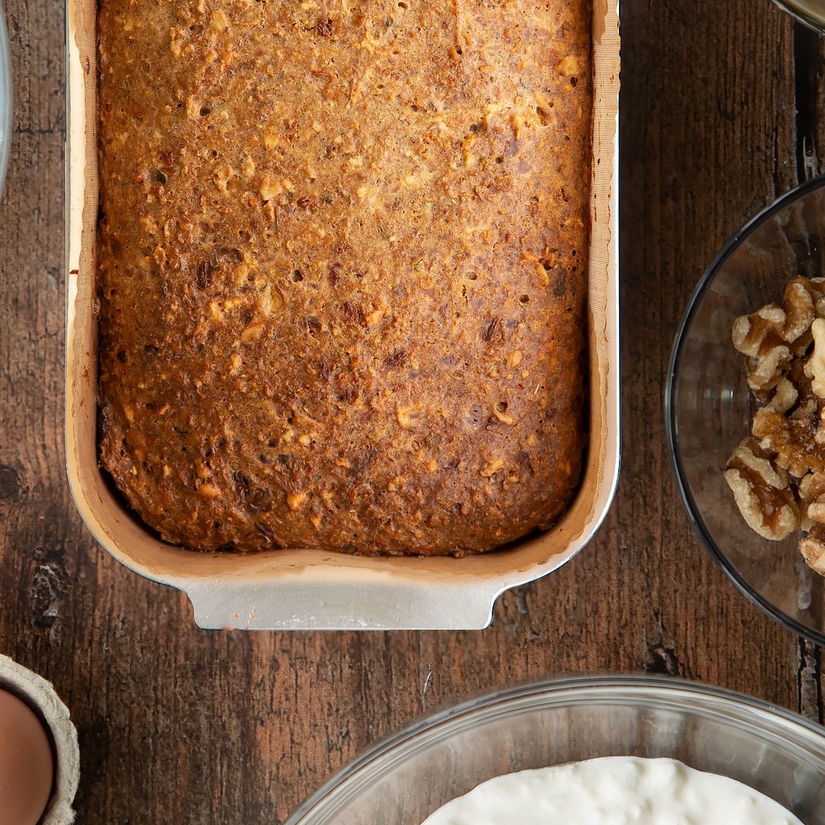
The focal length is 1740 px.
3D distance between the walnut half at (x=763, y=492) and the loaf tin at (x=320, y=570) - 12.6 cm
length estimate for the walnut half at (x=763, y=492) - 2.8 cm
